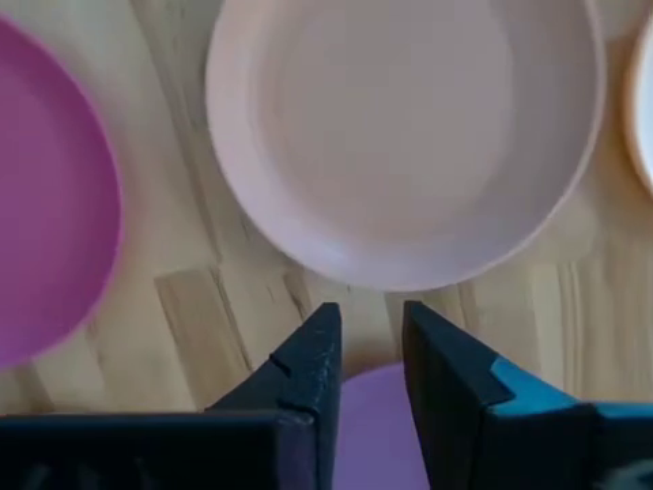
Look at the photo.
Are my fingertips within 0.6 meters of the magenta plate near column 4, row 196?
yes

